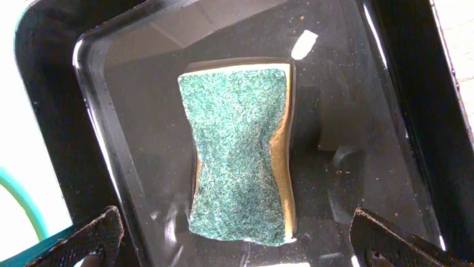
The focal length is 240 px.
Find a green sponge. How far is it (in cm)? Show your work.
Position in the image: (241, 151)
Edges: (232, 70), (232, 239)
Size in pixels = 239 - 70 = 169 px
Actual size: about 8.6 cm
Depth = focal length * actual size / size in pixels = 240 * 8.6 / 169 = 12.2 cm
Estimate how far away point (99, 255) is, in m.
0.082
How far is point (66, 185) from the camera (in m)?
0.135
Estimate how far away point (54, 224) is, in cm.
18.5
